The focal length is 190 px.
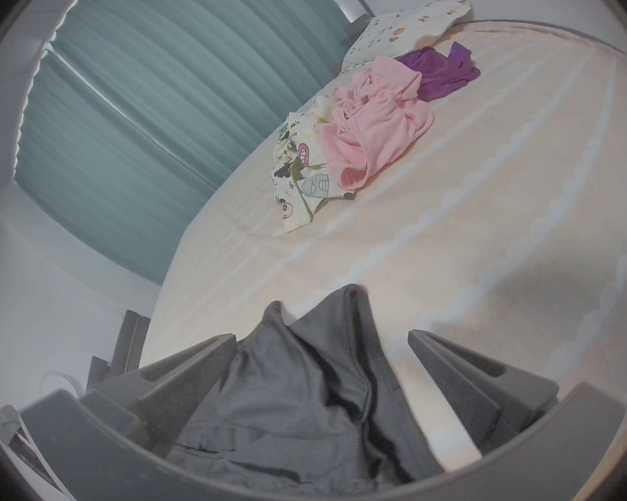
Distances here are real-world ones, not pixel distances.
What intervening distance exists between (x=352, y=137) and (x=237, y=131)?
4.711ft

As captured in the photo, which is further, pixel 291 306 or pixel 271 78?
pixel 271 78

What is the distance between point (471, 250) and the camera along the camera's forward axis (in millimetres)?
120

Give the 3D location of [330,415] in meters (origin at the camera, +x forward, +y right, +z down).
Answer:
(0.121, 0.013, 0.130)

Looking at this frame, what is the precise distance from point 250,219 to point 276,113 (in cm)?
126.7

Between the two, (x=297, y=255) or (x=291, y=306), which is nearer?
(x=291, y=306)

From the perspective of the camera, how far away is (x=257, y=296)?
266 millimetres

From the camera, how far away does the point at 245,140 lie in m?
1.312

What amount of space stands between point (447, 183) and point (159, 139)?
1840 mm

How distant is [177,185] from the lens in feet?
4.636

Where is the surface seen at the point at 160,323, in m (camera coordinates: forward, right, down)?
(0.588, -0.597, 0.291)

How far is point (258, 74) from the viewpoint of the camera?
99.8 cm

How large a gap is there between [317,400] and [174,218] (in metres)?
2.090

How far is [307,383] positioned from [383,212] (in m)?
0.187

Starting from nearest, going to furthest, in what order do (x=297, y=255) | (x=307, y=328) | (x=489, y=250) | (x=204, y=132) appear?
(x=489, y=250) < (x=307, y=328) < (x=297, y=255) < (x=204, y=132)

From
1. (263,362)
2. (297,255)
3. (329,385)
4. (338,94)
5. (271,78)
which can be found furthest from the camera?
(271,78)

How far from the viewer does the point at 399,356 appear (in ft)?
0.398

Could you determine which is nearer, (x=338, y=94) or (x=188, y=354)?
(x=188, y=354)

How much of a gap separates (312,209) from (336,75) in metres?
1.553

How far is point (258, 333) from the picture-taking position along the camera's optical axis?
21.9cm

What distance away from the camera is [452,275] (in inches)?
4.84

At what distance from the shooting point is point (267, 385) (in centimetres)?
17.4

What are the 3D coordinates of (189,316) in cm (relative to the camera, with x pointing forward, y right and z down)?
(40.3, -30.4, 16.5)
